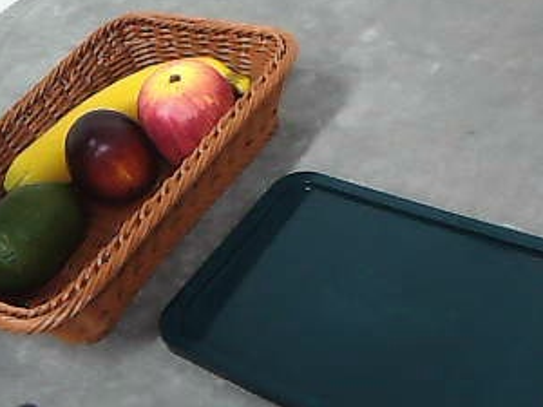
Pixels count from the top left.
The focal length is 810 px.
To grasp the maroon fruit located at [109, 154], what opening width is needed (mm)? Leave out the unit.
59

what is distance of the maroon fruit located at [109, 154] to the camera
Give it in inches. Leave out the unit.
22.0

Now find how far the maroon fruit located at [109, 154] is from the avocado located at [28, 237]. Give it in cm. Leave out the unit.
8.0

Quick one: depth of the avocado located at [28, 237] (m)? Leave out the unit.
0.519

